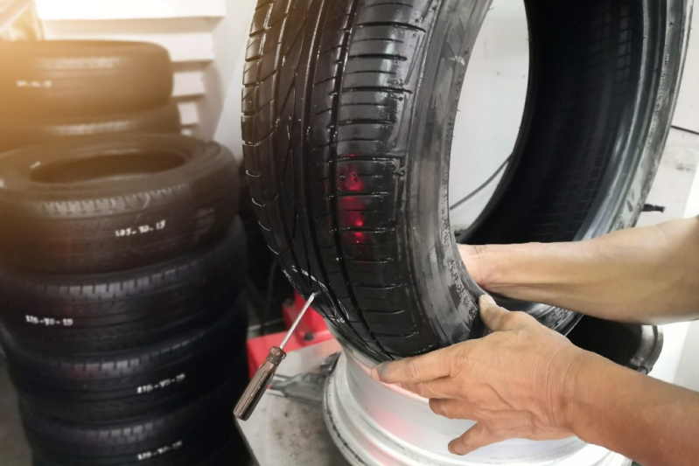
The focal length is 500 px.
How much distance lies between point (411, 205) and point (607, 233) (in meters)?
0.51

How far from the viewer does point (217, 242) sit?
109cm

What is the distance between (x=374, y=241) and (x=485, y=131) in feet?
2.99

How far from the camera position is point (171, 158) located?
130 centimetres

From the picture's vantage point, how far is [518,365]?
0.48 m

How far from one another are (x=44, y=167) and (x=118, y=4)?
706 mm

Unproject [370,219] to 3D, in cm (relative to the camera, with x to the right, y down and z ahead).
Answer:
(2, -1, 44)

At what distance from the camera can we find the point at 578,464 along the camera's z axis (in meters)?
0.61

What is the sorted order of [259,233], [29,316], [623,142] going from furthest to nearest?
[259,233] → [29,316] → [623,142]

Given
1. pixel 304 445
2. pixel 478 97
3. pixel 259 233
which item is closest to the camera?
pixel 304 445

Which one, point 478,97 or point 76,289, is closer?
point 76,289

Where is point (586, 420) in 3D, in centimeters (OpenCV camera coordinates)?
(21, 17, 45)

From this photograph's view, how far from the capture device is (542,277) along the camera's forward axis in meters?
0.72

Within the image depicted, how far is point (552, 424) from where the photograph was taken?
49 cm

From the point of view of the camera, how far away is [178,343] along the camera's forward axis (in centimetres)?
103

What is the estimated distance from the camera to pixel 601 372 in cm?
45

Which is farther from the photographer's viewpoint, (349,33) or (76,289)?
(76,289)

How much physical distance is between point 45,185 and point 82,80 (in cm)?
41

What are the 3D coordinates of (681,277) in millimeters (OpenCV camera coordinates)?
(463, 62, 699)

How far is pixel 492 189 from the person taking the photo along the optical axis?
135cm

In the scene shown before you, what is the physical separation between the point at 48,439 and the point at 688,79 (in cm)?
147

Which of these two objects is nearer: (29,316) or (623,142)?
(623,142)

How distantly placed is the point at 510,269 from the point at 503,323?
0.21m
